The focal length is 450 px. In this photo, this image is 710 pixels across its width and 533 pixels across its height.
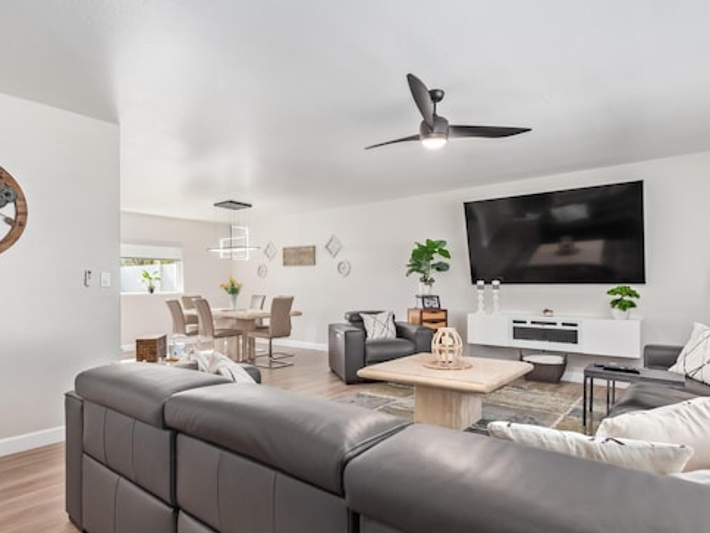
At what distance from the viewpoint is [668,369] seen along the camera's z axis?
3.48 m

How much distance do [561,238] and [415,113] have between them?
269 cm

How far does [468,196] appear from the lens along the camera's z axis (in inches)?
238

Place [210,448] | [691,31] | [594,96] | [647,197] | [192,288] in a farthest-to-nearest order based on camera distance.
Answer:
1. [192,288]
2. [647,197]
3. [594,96]
4. [691,31]
5. [210,448]

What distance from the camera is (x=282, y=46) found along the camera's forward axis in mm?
2399

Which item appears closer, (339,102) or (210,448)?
(210,448)

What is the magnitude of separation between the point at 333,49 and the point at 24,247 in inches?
98.1

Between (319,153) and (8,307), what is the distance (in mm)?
2805

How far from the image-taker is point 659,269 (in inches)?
186

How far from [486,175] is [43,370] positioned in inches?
186

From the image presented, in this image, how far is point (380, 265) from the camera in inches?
273

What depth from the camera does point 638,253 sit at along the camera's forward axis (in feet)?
15.4

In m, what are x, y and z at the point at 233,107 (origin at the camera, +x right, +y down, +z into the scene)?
(-0.87, -1.14, 3.24)

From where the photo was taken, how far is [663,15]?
7.11ft

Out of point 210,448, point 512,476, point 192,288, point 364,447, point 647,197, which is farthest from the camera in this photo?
point 192,288

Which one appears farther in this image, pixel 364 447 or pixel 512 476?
pixel 364 447

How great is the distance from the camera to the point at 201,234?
8658mm

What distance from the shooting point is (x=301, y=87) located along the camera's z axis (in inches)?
114

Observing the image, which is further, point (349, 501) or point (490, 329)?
point (490, 329)

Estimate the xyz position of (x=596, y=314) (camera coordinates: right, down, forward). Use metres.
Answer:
(2.72, 0.55, 5.06)

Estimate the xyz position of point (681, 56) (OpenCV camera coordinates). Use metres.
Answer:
(1.82, -1.16, 2.55)

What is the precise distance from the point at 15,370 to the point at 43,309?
1.46 feet

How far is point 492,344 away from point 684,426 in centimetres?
439
